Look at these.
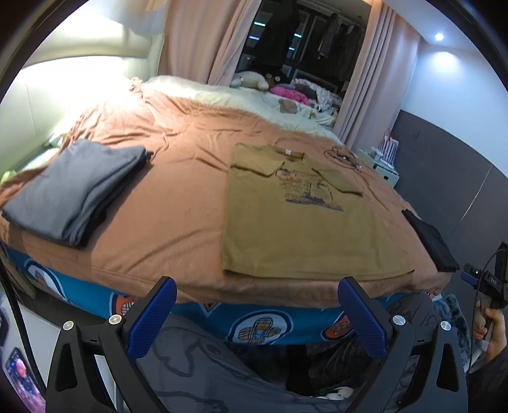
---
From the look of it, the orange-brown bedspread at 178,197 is 0.394 m from the camera.
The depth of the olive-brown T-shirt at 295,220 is 0.444 m.
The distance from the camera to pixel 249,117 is 1.042 m.
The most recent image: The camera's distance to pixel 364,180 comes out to 0.897 m.
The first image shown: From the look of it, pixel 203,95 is 0.984 m from the camera.
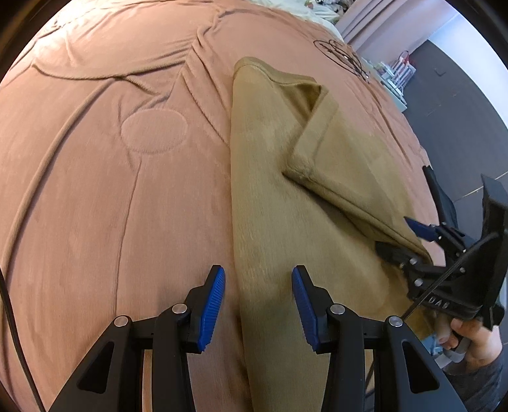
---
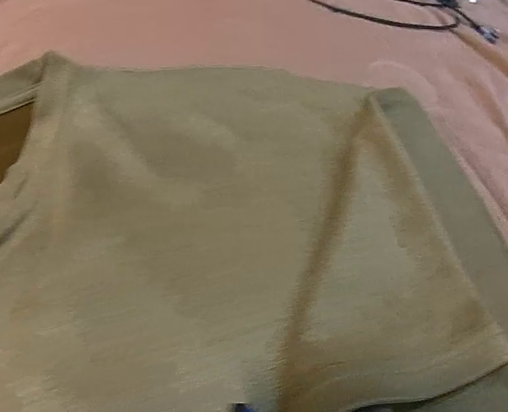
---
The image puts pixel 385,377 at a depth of 0.116 m.
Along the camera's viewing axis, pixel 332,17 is 0.302 m out.
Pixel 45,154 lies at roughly 0.174 m from the camera.
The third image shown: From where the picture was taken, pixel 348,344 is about 0.129 m away.
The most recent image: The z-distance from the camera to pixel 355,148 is 0.201 m.
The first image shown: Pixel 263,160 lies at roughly 0.667 m from the camera.
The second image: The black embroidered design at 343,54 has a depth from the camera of 0.549 m.
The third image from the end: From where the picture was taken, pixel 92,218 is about 0.239 m away.
